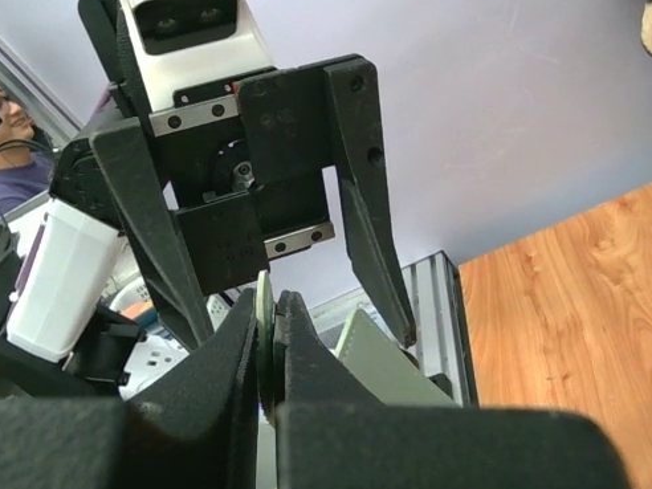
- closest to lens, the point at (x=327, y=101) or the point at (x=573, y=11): point at (x=327, y=101)
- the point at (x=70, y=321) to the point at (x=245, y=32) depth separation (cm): 19
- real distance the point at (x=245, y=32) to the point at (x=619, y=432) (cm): 44
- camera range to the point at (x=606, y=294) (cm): 58
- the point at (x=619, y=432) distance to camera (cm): 48
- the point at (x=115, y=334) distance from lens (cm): 51
